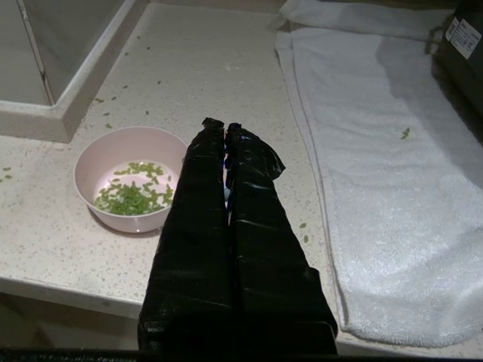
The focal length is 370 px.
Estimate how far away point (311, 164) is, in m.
0.425
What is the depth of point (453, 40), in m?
0.470
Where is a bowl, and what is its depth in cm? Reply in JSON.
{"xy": [135, 143], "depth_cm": 40.8}
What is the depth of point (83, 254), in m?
0.346
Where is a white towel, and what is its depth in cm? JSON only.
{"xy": [439, 266], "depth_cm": 33.2}
